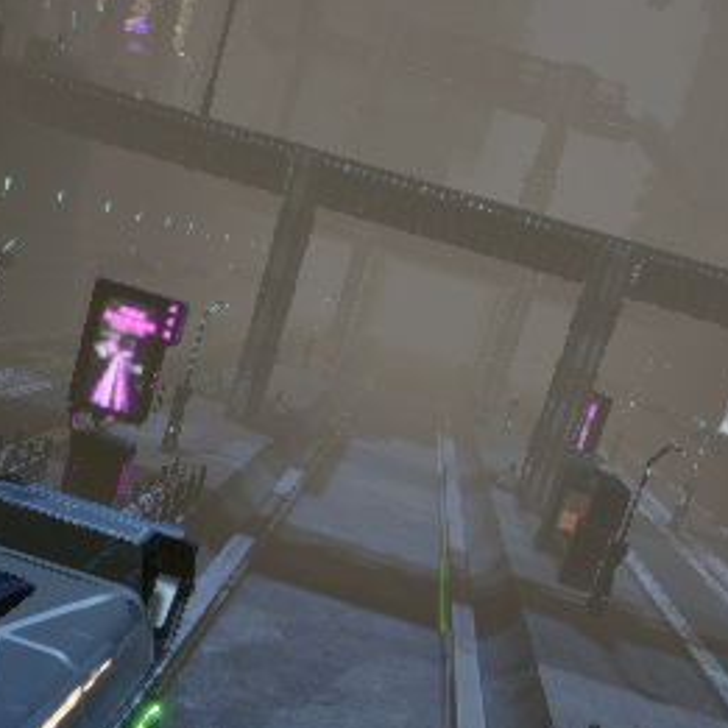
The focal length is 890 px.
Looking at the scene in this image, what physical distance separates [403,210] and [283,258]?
5484 millimetres

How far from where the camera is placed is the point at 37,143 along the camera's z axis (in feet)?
136

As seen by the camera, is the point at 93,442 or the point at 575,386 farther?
the point at 575,386

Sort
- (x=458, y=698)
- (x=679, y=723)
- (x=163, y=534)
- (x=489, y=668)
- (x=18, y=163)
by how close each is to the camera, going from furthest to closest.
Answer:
(x=18, y=163) → (x=489, y=668) → (x=679, y=723) → (x=458, y=698) → (x=163, y=534)

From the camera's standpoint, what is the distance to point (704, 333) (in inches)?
2627

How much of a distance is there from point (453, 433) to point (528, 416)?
901 centimetres

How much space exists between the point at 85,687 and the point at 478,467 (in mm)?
41656

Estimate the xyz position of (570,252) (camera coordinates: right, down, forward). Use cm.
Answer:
(844, -443, 3746)

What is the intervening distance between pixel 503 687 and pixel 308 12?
221 feet

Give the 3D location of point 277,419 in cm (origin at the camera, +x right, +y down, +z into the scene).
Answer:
(-424, 286, 4319)

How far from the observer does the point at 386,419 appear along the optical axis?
60315 mm

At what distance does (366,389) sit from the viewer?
71.5 meters

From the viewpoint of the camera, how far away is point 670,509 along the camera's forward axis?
5160 cm

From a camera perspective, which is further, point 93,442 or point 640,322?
point 640,322

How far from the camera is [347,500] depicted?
119 feet

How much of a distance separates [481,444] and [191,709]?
38.8m

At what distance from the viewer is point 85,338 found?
21.9 m

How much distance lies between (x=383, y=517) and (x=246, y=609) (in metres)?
13.4

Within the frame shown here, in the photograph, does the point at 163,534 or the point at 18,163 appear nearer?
the point at 163,534

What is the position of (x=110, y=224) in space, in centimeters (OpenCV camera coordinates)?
(-1518, -810, 5362)

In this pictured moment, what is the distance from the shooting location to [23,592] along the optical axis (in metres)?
8.00

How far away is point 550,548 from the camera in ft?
108

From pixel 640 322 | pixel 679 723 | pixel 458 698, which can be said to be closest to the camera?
pixel 458 698
